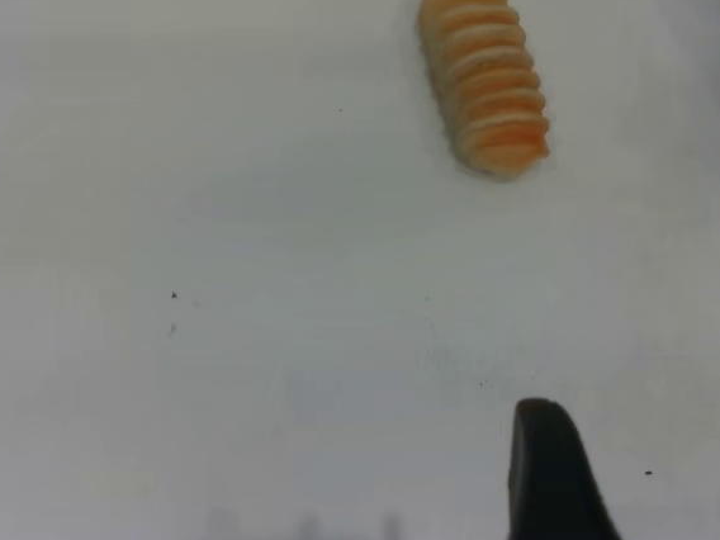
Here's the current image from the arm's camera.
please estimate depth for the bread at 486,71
~49.1 cm
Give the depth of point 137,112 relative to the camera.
~51.9 cm
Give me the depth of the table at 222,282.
~48.3 cm
